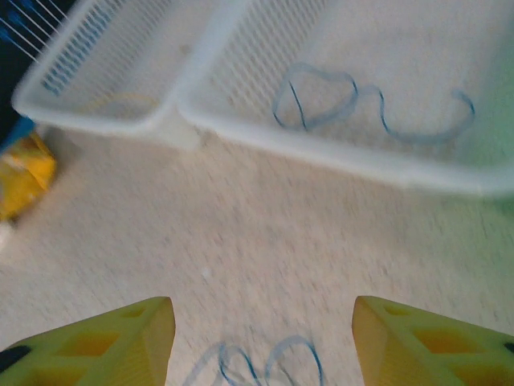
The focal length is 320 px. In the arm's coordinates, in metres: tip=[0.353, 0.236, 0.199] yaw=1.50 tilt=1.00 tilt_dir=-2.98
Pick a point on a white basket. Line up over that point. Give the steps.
White basket: pixel (420, 48)
Where the gripper would land: (343, 345)
Gap right in the image ≈ 0.117 m
Gap up in the image ≈ 0.271 m
Image right, in the arm's axes = (cos(yaw), sin(yaw)) = (cos(1.50), sin(1.50)) = (0.071, 0.997)
Image up, in the arm's axes = (-sin(yaw), cos(yaw)) = (-0.997, 0.071)
Move = gap right · image right + gap up · image up = 0.117 · (0.071, 0.997) + 0.271 · (-0.997, 0.071) = (-0.262, 0.136) m
New position = tip + move = (0.353, 0.236) + (-0.262, 0.136) = (0.091, 0.372) m
Length of the move = √((-0.262)² + 0.136²) = 0.295 m
Lined up to begin with (within 0.02 m)? 0.295 ≥ 0.02, so no
